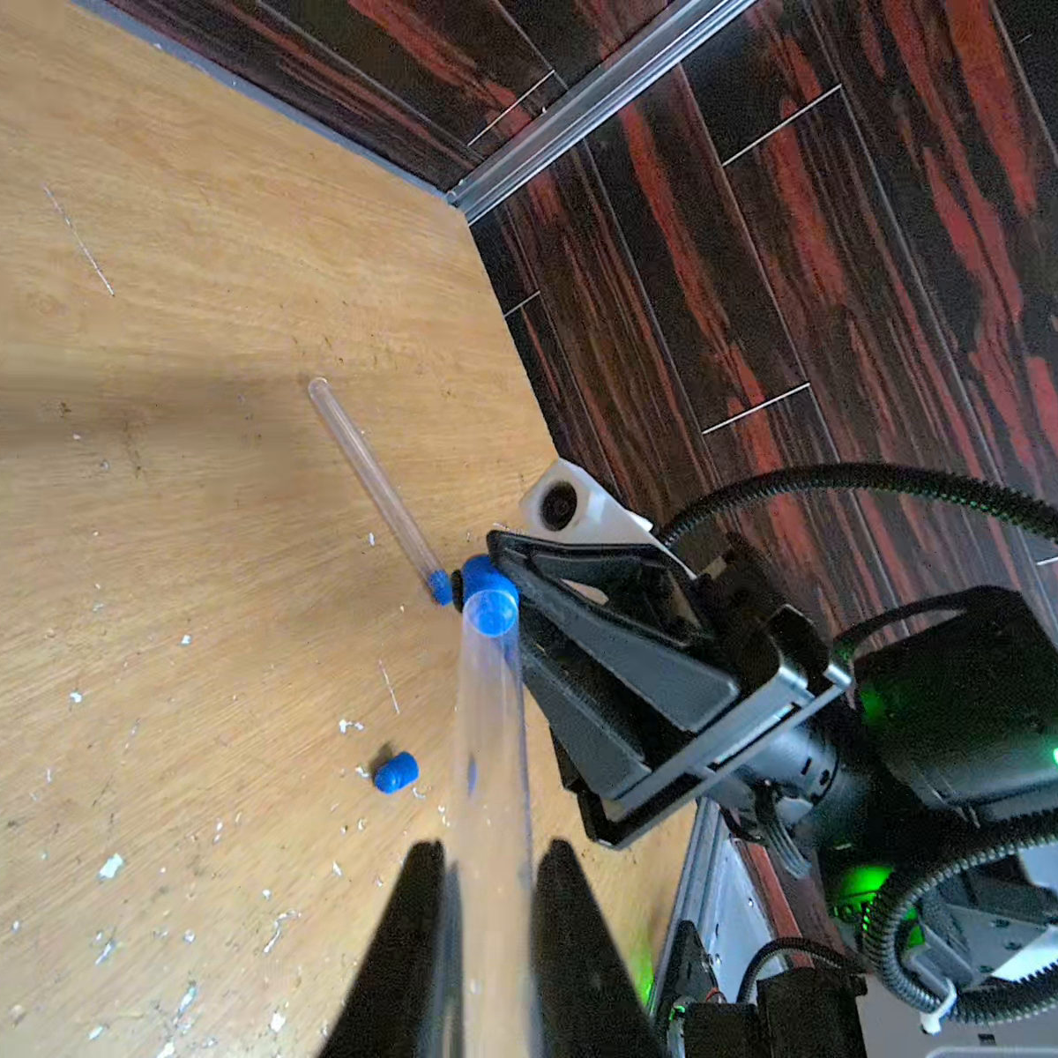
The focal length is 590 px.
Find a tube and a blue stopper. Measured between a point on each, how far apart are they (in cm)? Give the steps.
Tube: pixel (345, 431), depth ≈ 37.8 cm
Blue stopper: pixel (486, 582), depth ≈ 16.7 cm
Difference across the image ≈ 11.5 cm
Depth difference = 37.8 - 16.7 = 21.1 cm
Distance = √(difference across the image² + depth difference²) = √(11.5² + 21.1²) = 24.0 cm
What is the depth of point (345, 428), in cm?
37.8
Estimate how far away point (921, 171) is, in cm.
54.0
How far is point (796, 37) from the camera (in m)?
0.56
